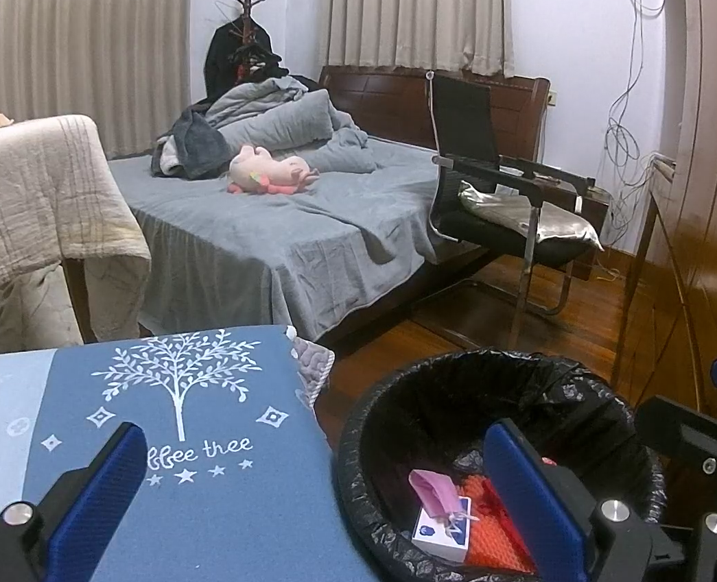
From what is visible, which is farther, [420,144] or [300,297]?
[420,144]

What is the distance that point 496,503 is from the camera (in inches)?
16.15

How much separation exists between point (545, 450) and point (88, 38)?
294.6 cm

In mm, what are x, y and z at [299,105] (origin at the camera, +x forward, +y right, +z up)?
(1657, -236, 790)

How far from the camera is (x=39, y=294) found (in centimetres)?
149.3

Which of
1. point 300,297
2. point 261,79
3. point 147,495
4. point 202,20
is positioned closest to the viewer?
point 147,495

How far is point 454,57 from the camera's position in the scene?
2.375m

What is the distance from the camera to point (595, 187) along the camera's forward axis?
218.4 cm

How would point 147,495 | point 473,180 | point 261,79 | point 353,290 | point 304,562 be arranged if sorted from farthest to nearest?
point 261,79 > point 473,180 > point 353,290 > point 147,495 > point 304,562

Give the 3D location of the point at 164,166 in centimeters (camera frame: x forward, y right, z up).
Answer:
(160.9, -81.9, 54.1)

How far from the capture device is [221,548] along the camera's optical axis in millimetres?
271

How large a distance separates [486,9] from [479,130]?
1.346 meters

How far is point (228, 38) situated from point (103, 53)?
0.965 meters

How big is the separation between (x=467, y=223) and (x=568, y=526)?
4.522ft

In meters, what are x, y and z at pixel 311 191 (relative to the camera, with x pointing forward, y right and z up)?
(1.377, -0.152, 0.334)

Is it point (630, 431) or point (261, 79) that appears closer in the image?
point (630, 431)

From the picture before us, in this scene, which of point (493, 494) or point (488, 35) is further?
point (488, 35)

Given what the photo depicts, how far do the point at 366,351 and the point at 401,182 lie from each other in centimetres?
69.9

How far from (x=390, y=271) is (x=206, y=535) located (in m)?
1.124

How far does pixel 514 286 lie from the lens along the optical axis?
1.928m

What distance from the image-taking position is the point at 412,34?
97.41 inches

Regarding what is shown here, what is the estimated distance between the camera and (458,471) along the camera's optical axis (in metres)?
0.502

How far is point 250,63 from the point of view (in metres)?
2.706
